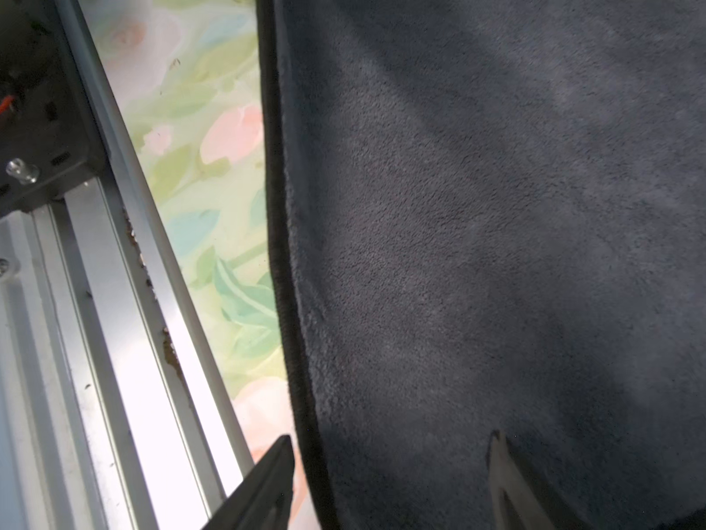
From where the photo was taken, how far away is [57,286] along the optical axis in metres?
0.170

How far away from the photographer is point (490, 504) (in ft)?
0.362

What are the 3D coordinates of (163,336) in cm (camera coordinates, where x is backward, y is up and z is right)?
(-15.4, -3.3, -9.1)

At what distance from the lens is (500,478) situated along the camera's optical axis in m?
0.076

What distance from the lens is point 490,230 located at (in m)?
0.139

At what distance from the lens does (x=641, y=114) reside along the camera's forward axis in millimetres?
142

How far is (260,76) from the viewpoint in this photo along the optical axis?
0.187 metres

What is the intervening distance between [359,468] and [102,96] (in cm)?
25.1

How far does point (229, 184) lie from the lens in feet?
0.563

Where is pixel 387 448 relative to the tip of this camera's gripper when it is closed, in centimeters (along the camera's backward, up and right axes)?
(-2.9, -1.9, 0.5)

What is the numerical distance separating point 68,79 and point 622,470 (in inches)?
13.20

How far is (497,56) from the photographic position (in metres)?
0.166

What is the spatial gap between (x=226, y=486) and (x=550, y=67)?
253mm

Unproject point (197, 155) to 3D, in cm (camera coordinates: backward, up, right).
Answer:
(-18.1, 5.8, -8.7)

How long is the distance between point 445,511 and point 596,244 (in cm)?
12.8

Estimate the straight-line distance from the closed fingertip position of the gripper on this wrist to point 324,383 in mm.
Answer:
46

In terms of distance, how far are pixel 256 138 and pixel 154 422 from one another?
14.3 centimetres

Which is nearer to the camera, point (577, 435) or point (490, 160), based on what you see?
point (577, 435)

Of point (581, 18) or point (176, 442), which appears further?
point (581, 18)

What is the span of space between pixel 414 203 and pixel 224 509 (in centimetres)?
12.9

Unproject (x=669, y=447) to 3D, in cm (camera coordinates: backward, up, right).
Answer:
(-10.4, -6.7, 12.6)

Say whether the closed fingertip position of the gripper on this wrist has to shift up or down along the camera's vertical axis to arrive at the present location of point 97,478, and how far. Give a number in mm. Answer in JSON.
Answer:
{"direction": "down", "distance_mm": 34}

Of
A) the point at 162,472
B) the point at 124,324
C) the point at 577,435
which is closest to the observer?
the point at 577,435

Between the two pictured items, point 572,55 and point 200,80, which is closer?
point 572,55

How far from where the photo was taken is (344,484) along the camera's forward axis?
0.121 m

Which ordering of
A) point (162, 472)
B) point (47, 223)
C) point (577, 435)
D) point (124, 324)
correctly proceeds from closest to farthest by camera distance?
point (577, 435) < point (162, 472) < point (124, 324) < point (47, 223)

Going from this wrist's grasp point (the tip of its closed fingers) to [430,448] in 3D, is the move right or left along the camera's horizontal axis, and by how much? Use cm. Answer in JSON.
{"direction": "right", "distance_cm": 2.3}
